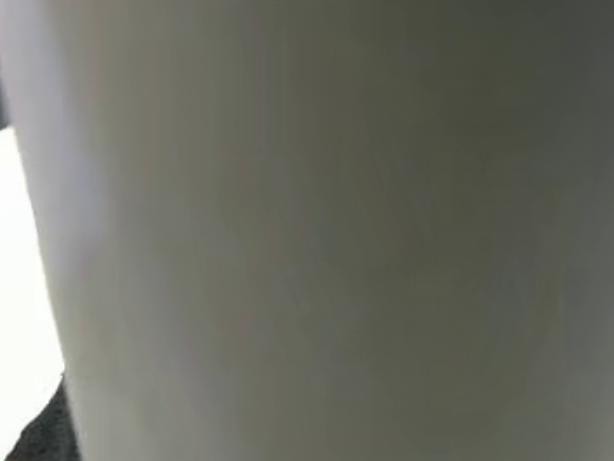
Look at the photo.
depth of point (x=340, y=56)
I'd say 43 millimetres.
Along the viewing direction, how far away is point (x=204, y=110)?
Somewhere near 45 millimetres.
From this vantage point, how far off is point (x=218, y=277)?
Depth: 50 millimetres.
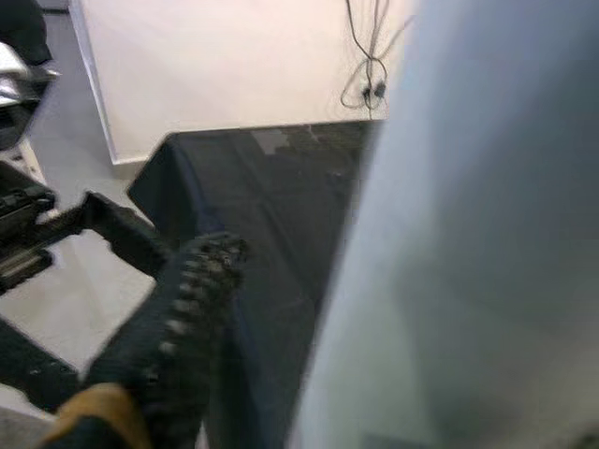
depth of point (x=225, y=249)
I'd say 92 millimetres.
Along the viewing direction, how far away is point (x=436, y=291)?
Somewhere near 55 millimetres.
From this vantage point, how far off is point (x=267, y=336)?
Depth: 244 millimetres.
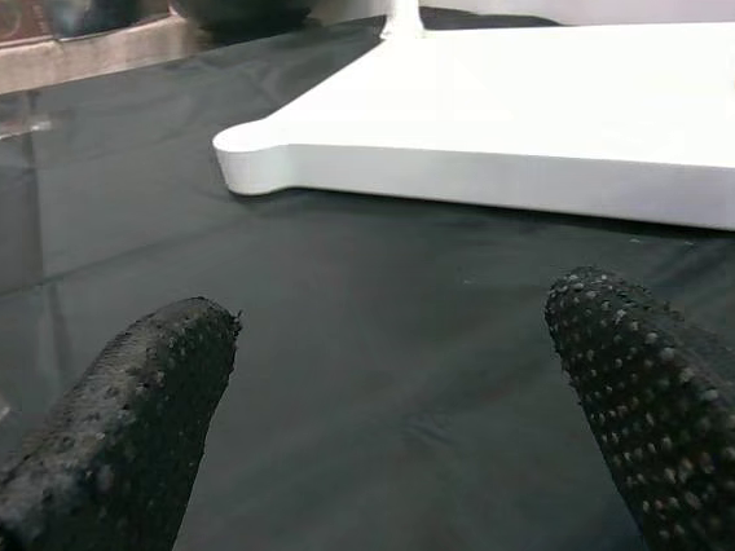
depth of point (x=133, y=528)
I'd say 62 millimetres.
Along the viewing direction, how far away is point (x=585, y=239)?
Somewhere near 259 millimetres.
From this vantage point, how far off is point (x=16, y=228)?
Depth: 319 millimetres.
